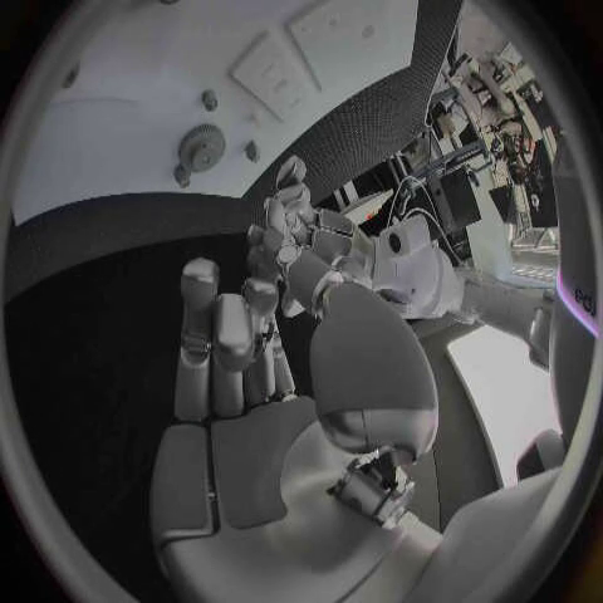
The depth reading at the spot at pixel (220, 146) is 17 cm.
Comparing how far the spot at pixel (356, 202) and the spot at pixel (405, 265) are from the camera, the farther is the spot at pixel (356, 202).
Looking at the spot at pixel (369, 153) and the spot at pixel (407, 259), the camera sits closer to the spot at pixel (407, 259).
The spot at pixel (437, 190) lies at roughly 77 cm from the camera.
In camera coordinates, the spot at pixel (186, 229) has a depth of 31 cm.
